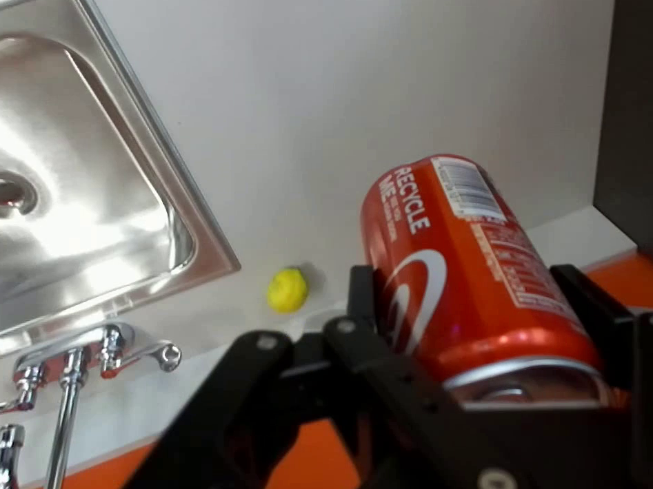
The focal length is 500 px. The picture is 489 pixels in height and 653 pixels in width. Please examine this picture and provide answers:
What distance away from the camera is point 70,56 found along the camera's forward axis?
504mm

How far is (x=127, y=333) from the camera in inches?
27.13

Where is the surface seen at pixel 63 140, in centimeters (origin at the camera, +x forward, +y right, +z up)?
(56.7, -28.1, 11.2)

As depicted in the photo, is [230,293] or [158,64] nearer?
[158,64]

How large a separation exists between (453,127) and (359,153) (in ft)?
0.398

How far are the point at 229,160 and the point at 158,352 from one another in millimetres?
251

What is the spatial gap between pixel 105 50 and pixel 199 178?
158 millimetres

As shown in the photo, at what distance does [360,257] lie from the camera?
70.9 cm

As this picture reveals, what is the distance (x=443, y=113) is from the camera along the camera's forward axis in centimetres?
59.2

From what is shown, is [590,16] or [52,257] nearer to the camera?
[590,16]

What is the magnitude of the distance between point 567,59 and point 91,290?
2.171 ft

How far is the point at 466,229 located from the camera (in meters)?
0.145

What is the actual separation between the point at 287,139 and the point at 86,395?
483 millimetres

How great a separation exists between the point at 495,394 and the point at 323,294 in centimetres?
62.8

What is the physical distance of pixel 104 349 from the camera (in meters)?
0.665

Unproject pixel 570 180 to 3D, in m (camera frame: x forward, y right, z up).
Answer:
(0.708, 0.358, 0.094)

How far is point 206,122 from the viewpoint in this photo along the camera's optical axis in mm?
544

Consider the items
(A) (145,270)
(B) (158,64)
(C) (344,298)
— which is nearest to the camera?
(B) (158,64)

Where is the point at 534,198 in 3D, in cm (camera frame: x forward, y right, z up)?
(71.4, 30.5, 6.7)

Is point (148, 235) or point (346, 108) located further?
point (148, 235)

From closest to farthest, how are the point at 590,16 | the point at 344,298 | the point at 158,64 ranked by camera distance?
the point at 158,64 < the point at 590,16 < the point at 344,298

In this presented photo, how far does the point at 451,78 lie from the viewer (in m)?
0.566

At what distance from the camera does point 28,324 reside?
0.661 m
